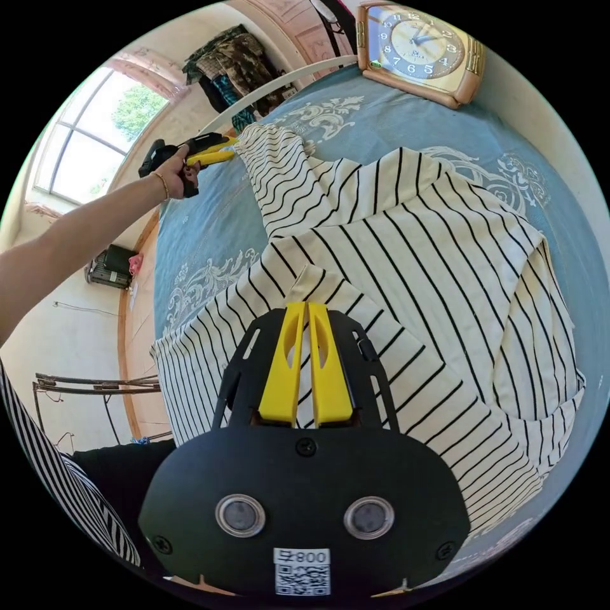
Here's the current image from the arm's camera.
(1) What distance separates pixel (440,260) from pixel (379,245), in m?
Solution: 0.059 meters.
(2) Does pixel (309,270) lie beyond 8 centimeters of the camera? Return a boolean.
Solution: True
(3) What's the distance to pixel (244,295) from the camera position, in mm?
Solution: 198 millimeters.
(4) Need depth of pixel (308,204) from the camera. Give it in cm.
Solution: 18.7 centimeters.
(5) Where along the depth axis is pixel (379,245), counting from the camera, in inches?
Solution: 5.9 inches.
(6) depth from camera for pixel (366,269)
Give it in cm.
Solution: 15.3 centimeters.
